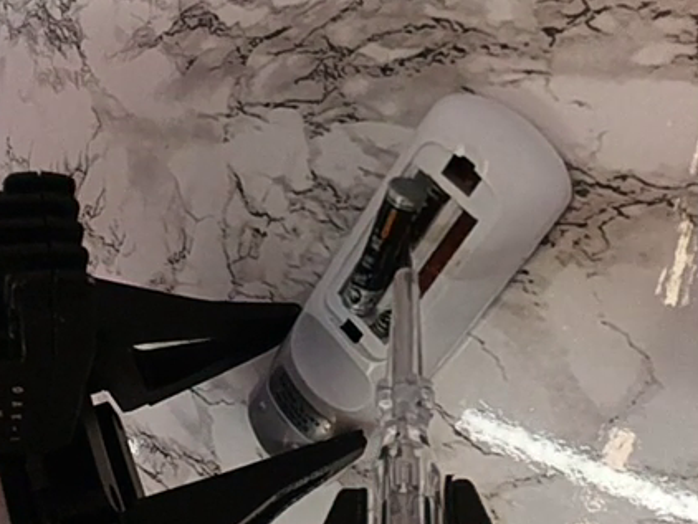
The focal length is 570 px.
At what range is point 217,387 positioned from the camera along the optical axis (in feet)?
0.77

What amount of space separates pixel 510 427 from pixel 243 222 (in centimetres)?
12.3

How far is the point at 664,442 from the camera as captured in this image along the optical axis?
5.15 inches

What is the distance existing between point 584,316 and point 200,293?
0.513 ft

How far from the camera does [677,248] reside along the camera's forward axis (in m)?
0.13

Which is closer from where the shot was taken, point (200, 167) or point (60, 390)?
point (60, 390)

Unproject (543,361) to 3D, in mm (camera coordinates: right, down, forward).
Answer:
(53, 28, 150)

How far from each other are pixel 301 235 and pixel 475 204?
7.8cm

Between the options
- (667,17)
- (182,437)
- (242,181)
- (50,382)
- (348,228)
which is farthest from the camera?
(182,437)

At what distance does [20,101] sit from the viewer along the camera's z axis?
1.173 feet

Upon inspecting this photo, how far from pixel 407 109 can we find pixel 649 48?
0.07 m

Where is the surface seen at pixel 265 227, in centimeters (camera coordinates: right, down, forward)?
(-3.1, -1.3, 21.0)

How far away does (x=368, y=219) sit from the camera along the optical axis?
0.16 m

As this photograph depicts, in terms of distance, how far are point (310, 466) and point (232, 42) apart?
0.16m

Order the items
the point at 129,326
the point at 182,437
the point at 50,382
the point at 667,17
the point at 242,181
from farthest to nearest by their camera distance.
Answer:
the point at 182,437, the point at 242,181, the point at 129,326, the point at 667,17, the point at 50,382

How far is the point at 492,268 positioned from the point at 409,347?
34mm

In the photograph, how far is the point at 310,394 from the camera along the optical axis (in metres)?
0.17

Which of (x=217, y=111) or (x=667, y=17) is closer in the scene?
(x=667, y=17)

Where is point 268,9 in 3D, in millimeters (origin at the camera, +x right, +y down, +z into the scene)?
(-32, -96, 201)

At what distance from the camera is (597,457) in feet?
0.47

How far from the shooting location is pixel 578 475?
14.6 cm

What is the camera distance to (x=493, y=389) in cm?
16.1

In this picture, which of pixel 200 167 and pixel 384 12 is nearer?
pixel 384 12
